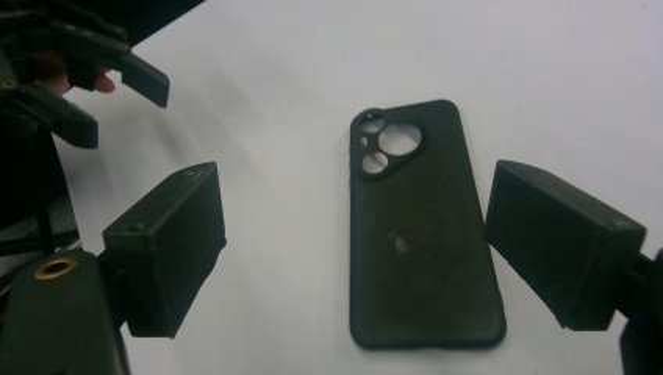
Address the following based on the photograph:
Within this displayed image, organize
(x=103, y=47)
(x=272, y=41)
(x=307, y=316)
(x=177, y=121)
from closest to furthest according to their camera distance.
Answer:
(x=307, y=316) → (x=103, y=47) → (x=177, y=121) → (x=272, y=41)

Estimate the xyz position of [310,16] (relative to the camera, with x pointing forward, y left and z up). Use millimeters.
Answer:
(369, 22, 186)

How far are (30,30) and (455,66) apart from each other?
302 millimetres

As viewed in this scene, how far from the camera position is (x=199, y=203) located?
0.277 ft

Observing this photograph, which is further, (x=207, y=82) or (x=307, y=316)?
(x=207, y=82)

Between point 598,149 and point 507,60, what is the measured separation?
3.82 inches

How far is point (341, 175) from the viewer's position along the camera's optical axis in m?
0.244

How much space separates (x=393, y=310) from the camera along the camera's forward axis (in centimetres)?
17.7

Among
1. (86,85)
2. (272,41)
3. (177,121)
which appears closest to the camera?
(86,85)

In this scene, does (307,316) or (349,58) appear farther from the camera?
(349,58)

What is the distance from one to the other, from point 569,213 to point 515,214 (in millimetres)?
17

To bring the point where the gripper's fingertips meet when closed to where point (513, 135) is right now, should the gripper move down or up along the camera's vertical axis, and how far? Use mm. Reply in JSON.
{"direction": "up", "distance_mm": 41}

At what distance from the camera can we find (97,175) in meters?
0.325

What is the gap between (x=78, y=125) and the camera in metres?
0.192

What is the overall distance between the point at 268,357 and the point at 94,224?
0.674 feet

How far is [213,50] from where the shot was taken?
388 mm

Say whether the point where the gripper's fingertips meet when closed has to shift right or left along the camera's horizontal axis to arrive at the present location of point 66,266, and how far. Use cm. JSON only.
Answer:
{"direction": "left", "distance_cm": 6.0}

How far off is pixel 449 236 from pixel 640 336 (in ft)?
0.411

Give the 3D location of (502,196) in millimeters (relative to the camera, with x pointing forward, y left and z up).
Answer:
(94, -48, -2)

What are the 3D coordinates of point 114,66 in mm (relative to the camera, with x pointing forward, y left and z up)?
(251, 161, 90)

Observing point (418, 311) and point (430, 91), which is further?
point (430, 91)

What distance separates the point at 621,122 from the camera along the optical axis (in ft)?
0.678

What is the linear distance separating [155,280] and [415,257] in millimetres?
147

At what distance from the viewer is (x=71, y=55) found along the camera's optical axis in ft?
0.807

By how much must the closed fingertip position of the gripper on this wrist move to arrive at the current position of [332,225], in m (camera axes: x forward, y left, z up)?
(0.112, 0.008, -0.019)

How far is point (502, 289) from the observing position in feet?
0.578

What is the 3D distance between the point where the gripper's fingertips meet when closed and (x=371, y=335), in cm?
9.3
